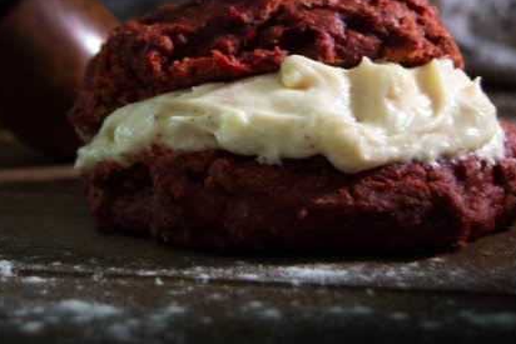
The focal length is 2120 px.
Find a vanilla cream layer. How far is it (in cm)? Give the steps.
Position in the image: (313, 115)
Endpoints: (80, 149), (494, 108)
Span in pixels = √((494 − 80)² + (149 − 108)²) = 416 px
Real span ≈ 6.6 cm
Depth = focal length × real span / span in pixels = 2120 × 6.6 / 416 = 33.6 cm
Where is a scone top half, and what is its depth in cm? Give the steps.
Position in the image: (257, 36)
Endpoints: (88, 70), (433, 10)
Span in pixels = √((433 − 88)² + (70 − 10)²) = 350 px
Real span ≈ 5.7 cm
Depth = focal length × real span / span in pixels = 2120 × 5.7 / 350 = 34.5 cm
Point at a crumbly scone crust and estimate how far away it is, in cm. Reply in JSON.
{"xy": [314, 203], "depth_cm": 32.5}
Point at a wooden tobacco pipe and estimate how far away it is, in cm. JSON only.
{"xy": [28, 16], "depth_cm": 41.6}
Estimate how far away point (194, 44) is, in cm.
34.6
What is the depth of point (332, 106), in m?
0.331
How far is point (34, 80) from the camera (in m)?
0.416
